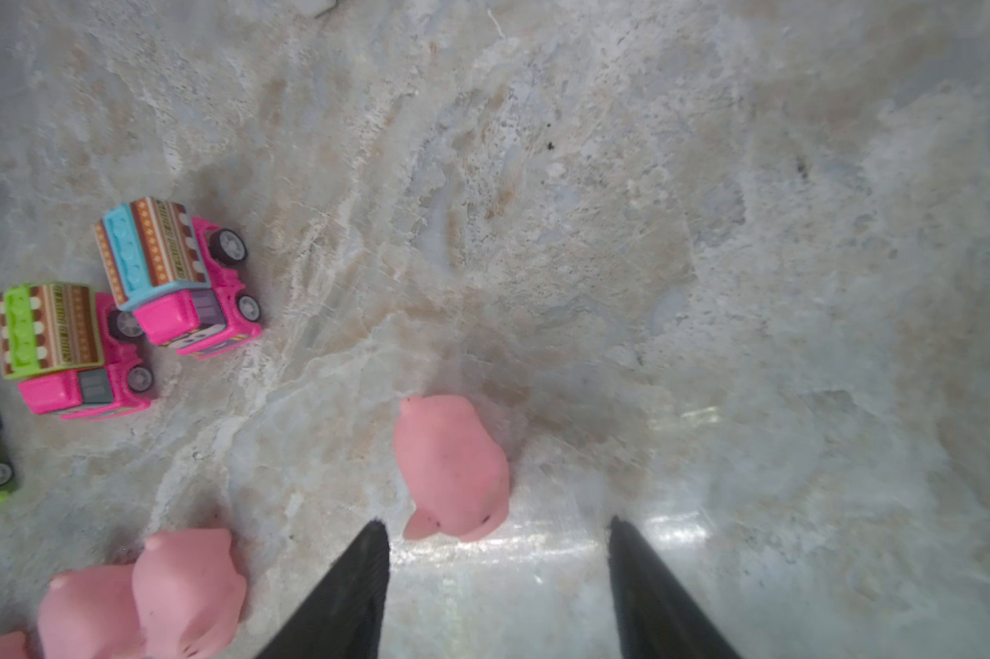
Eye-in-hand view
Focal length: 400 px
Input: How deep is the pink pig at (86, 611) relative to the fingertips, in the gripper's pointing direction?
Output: Roughly 2.8 cm.
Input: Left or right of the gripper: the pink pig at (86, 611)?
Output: Left.
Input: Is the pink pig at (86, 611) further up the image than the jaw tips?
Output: No.
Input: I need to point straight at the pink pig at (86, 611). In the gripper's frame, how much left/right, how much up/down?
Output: 15.7 cm to the left, 7.6 cm down.
